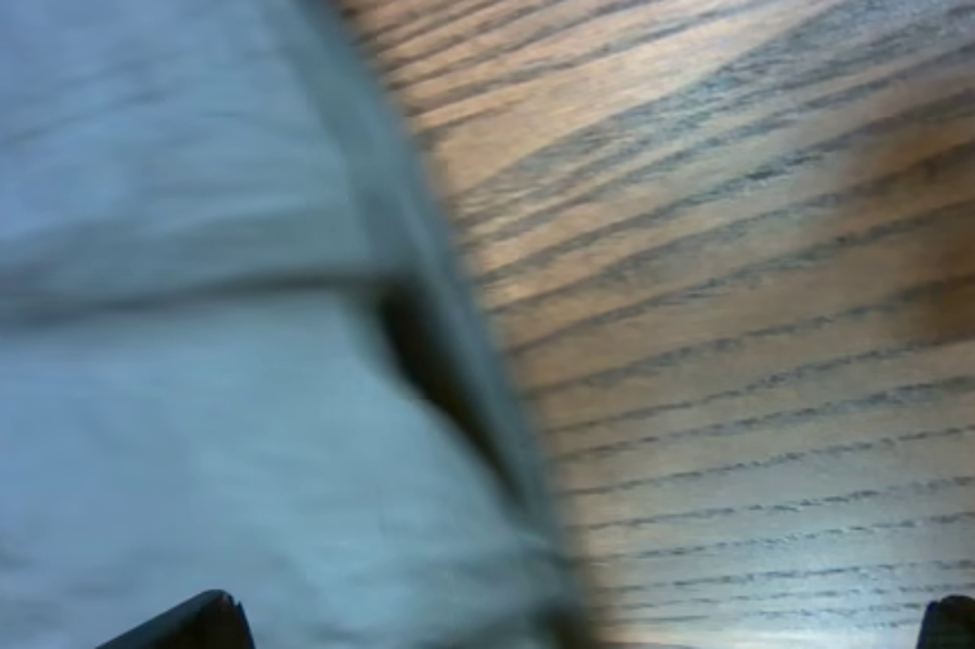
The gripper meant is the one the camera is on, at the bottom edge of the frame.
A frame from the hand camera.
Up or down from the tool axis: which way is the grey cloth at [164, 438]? Down.
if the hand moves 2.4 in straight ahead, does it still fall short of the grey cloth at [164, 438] Yes.
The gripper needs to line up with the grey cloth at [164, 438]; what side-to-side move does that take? Left 11.5 cm.
